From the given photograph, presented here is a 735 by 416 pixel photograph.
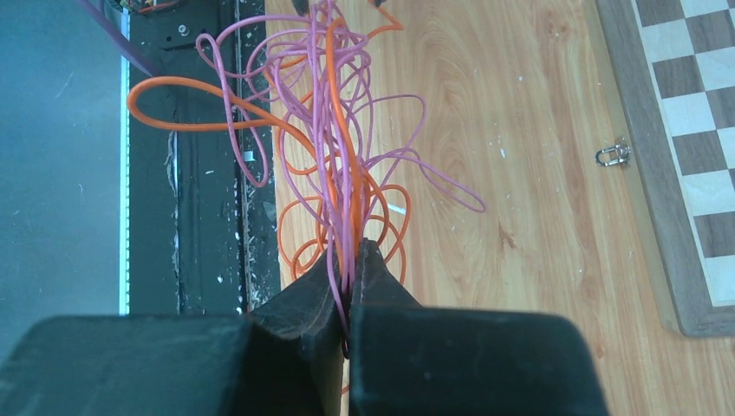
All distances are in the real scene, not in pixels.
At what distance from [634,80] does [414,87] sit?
17.5 centimetres

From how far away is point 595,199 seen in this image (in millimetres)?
306

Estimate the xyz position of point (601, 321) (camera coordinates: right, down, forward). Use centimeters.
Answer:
(18.9, 9.2, 29.3)

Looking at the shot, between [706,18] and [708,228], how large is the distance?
0.536 ft

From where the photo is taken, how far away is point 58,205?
39.1 cm

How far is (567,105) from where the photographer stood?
0.320 m

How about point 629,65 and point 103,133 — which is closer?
point 629,65

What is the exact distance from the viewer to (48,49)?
0.422 metres

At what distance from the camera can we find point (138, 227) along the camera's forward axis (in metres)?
0.369

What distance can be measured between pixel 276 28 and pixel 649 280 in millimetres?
406

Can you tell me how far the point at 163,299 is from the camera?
1.161ft

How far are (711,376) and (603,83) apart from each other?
9.46 inches

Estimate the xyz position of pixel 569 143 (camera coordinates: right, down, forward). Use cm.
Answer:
(17.5, -5.3, 31.5)

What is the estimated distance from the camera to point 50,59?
1.377 feet

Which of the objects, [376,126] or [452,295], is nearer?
[452,295]

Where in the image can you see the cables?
(334, 130)

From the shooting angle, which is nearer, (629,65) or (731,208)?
(731,208)

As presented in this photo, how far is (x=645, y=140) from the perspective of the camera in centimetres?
28.3
